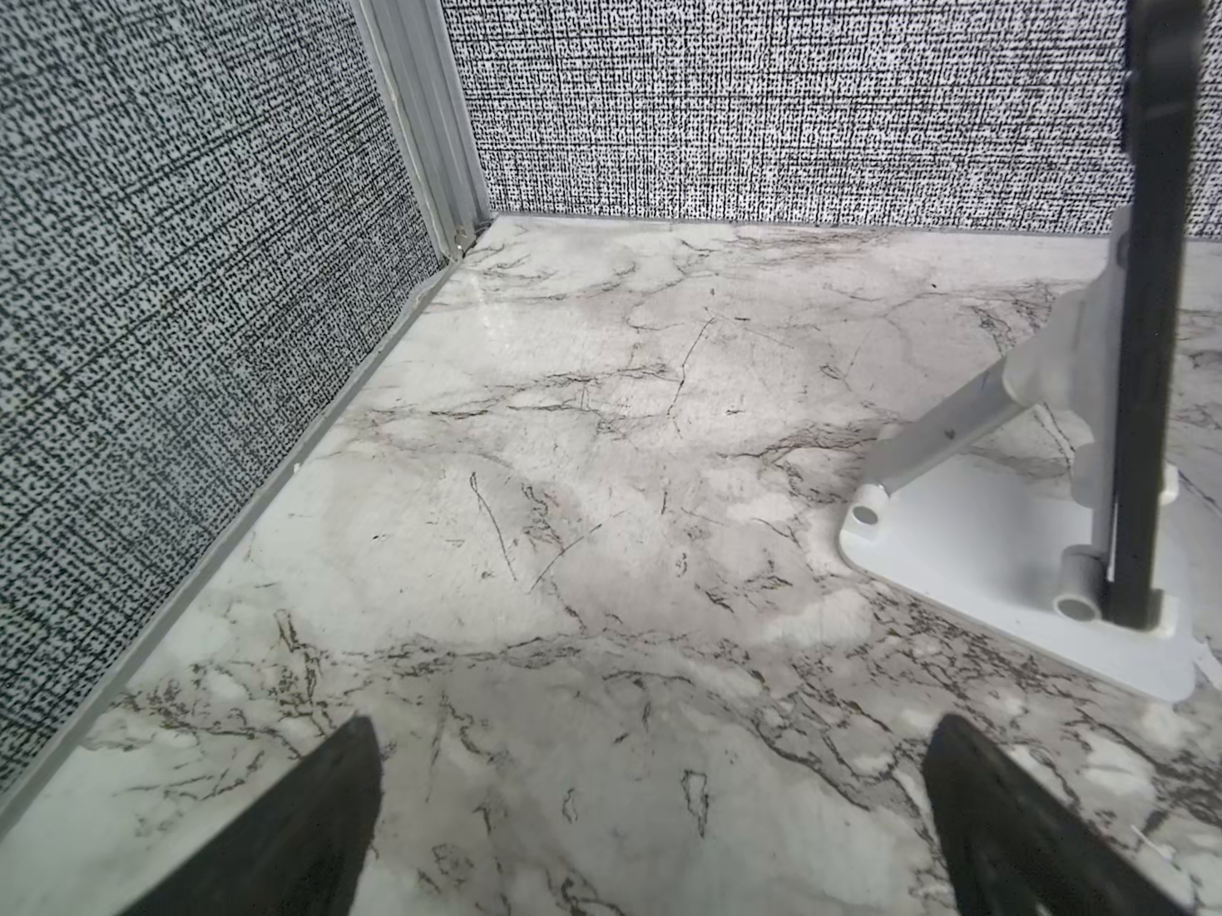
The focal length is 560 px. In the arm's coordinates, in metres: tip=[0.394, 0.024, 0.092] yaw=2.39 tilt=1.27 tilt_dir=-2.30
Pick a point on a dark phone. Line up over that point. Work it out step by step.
Dark phone: at (1165, 9)
Spot straight below the gripper: (662, 873)
Error right in the picture ≈ 0.088 m
Error up in the picture ≈ 0.073 m
Picture right, in the arm's axes = (cos(yaw), sin(yaw)) = (cos(2.39), sin(2.39)) = (-0.731, 0.683)
Picture up, in the arm's axes = (-sin(yaw), cos(yaw)) = (-0.683, -0.731)
Move = error right × picture right + error up × picture up = 0.088 × (-0.731, 0.683) + 0.073 × (-0.683, -0.731) = (-0.114, 0.007) m
Goal = tip + move = (0.394, 0.024) + (-0.114, 0.007) = (0.280, 0.031) m
Distance to move = √((-0.114)² + 0.007²) = 0.114 m
Lined up before the move (within 0.02 m)? 0.114 ≥ 0.02, so no
